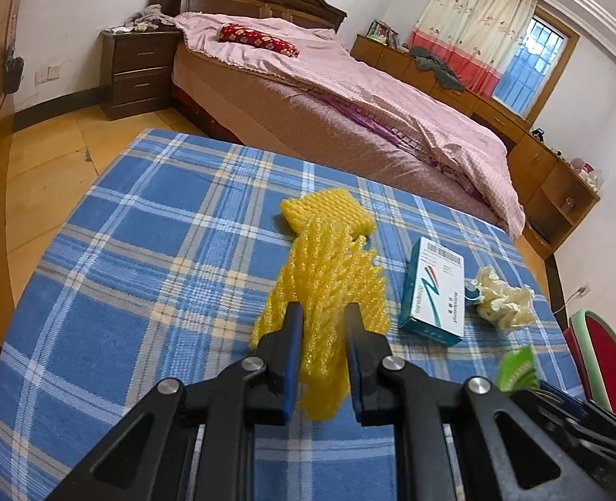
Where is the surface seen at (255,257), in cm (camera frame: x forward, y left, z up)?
(19.9, 3.8, -0.5)

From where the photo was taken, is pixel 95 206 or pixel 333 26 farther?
pixel 333 26

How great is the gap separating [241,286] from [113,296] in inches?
3.35

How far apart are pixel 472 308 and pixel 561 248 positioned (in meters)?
2.47

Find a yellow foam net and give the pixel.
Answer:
(326, 284)

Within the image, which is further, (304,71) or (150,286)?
(304,71)

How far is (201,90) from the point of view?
46.13 inches

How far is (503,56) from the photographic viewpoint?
2009 mm

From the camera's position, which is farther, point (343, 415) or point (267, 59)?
point (267, 59)

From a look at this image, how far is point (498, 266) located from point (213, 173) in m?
0.36

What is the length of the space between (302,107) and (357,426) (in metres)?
0.98

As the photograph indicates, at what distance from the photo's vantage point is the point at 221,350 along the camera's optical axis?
14.5cm

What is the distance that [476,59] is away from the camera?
2.23 meters

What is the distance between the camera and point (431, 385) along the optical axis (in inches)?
2.55

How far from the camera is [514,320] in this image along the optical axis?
19.3cm

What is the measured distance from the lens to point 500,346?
0.21m

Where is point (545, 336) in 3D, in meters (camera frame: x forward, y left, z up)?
(0.241, -0.289, -0.111)

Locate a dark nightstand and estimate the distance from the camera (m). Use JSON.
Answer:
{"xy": [139, 74], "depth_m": 1.112}

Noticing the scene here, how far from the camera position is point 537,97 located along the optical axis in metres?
2.06
